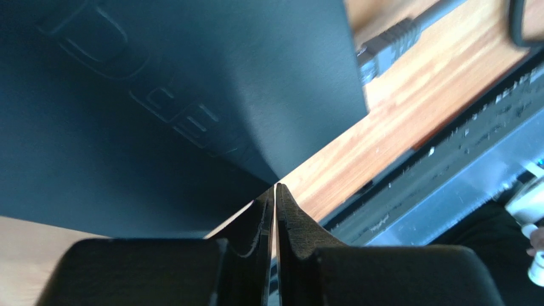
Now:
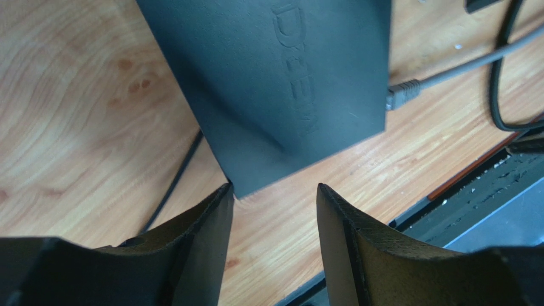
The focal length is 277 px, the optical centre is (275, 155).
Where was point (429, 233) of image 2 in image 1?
[411, 187]
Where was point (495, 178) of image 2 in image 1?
[494, 115]
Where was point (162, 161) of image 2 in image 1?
out of view
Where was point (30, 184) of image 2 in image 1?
out of view
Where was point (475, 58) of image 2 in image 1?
out of view
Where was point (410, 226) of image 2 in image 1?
[389, 184]
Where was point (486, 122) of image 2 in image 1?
[498, 38]
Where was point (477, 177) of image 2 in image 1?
[474, 116]
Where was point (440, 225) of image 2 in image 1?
[425, 177]
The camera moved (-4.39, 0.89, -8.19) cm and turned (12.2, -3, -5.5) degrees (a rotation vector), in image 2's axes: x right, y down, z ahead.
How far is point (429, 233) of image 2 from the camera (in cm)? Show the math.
Match in image 1: (411, 187)
Lens distortion: small
With the camera's turn undone = (411, 187) rotated by (-12.2, 3, 5.5) degrees = (431, 266)
Disparity in y = 266 - 233 = 33 px
Pixels from centre = 266 - 155 = 111 px
Depth = (focal length * move down - pixels from centre * move ahead) / disparity = (277 * 0.89 - 111 * (-8.19)) / 33 = (246.53 - (-909.09)) / 33 = 1155.62 / 33 = 35.0 cm
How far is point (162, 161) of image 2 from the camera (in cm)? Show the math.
Match in image 1: out of view, so can't triangulate
Depth by eye ~ 15.4 cm
